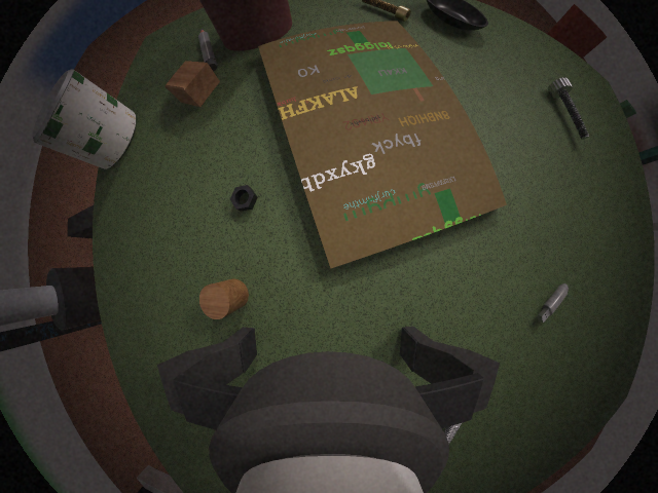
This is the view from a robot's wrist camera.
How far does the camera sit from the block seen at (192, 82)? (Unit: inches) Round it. approx. 5 inches
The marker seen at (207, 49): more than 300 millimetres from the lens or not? no
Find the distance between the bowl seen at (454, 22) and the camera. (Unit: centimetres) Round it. approx. 14 centimetres
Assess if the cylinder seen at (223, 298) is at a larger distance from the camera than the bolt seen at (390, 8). no
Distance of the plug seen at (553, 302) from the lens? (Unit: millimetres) approx. 133 millimetres
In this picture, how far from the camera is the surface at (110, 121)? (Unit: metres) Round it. approx. 0.12 metres
